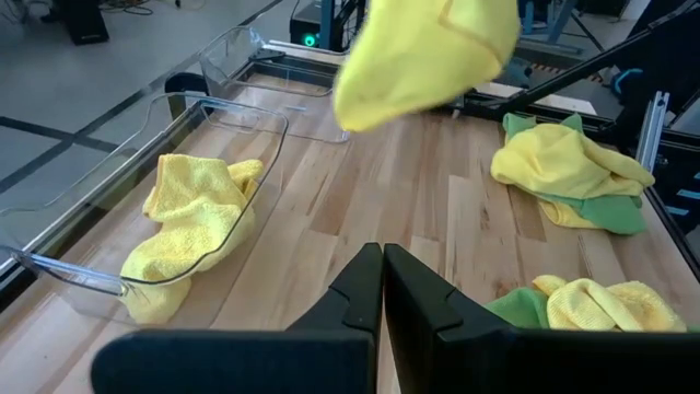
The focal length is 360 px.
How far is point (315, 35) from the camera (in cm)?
212.9
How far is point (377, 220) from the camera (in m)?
0.465
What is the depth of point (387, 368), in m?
0.327
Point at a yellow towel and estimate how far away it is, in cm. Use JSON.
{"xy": [202, 190], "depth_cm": 38.4}
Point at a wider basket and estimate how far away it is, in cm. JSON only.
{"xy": [220, 129], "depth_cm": 57.7}
